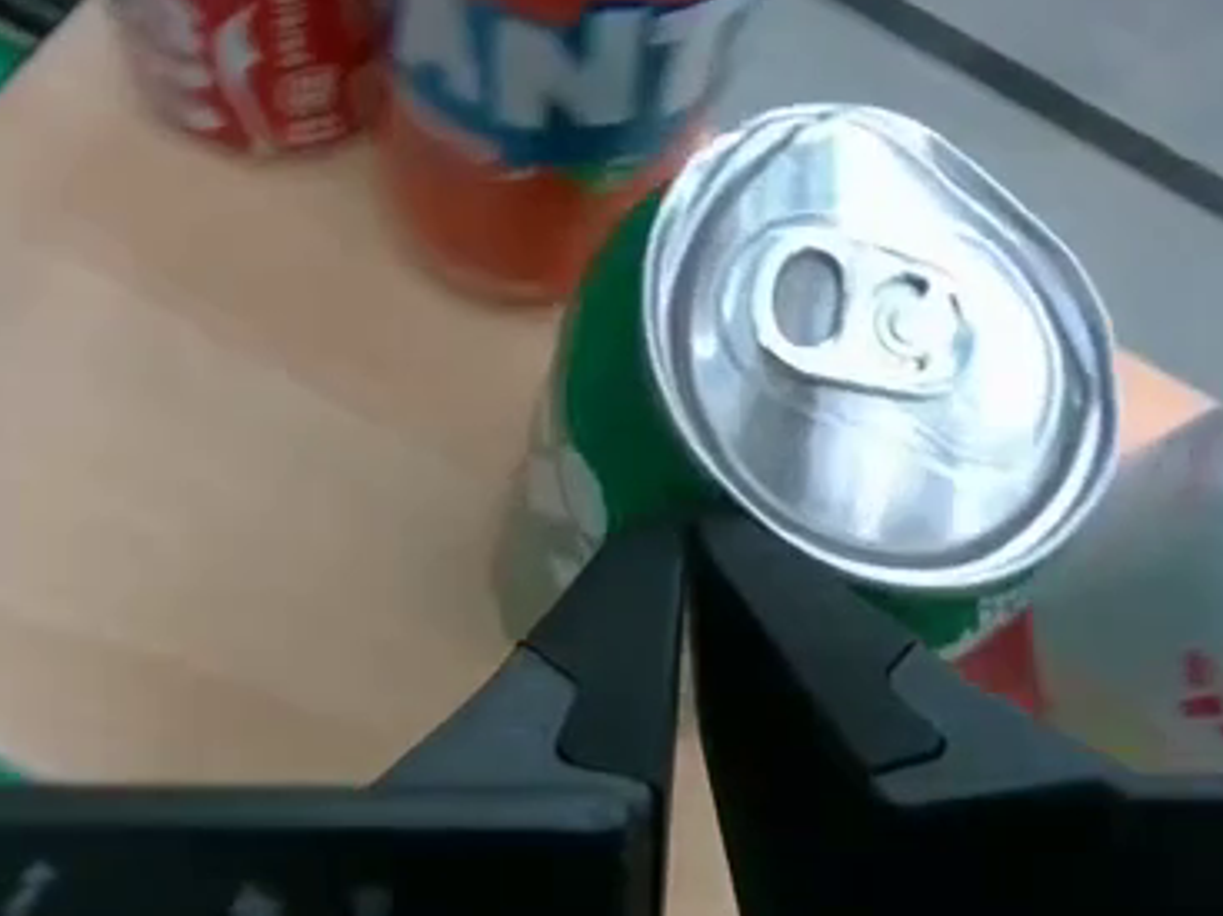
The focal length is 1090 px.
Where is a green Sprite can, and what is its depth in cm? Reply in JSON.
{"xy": [831, 364], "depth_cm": 10.8}
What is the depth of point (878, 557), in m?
0.103
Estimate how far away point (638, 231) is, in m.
0.117
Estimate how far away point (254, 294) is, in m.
0.233
